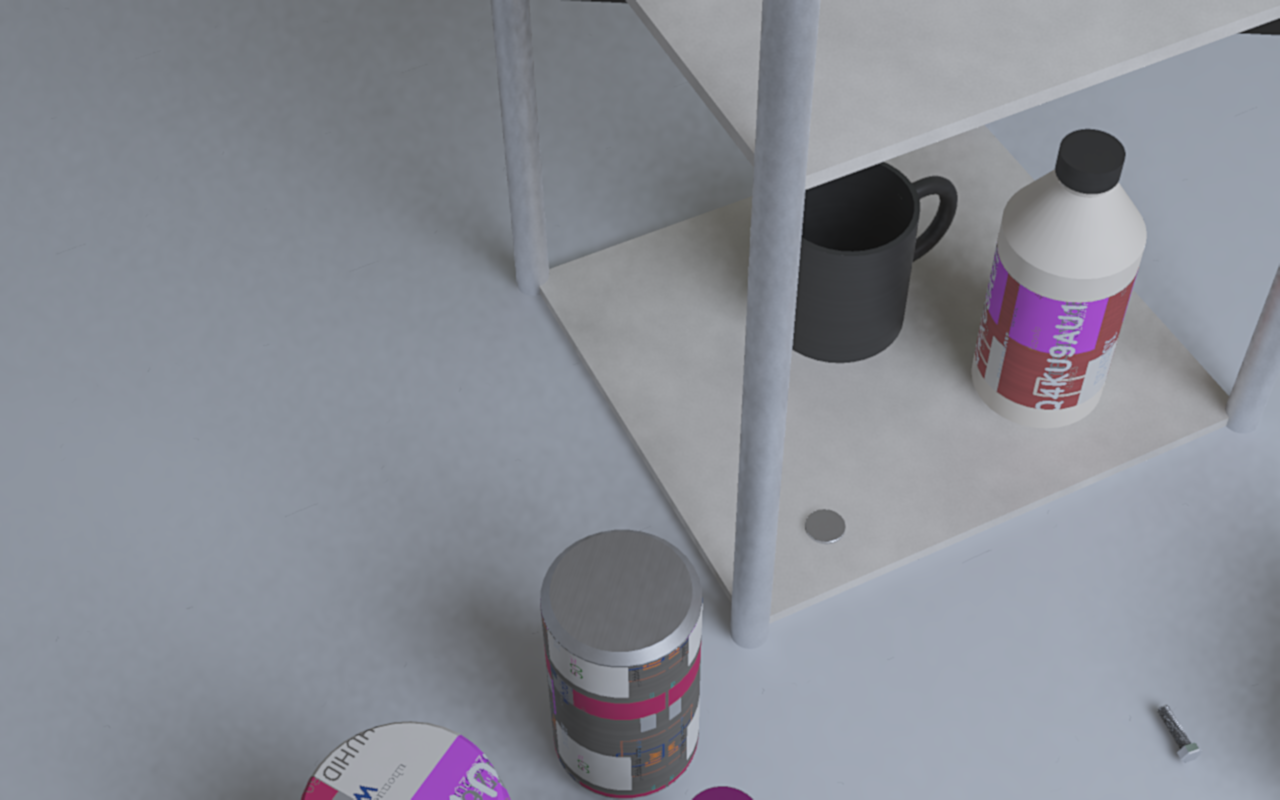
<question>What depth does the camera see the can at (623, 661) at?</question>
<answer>I'd say 720mm.</answer>
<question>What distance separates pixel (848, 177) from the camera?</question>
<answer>It's roughly 956mm from the lens.</answer>
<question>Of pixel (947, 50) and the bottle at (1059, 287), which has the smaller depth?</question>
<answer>Pixel (947, 50).</answer>
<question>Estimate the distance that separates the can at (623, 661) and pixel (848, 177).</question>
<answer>About 343mm apart.</answer>
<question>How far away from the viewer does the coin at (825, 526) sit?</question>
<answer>Approximately 895mm.</answer>
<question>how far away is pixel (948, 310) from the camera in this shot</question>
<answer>986mm or so.</answer>
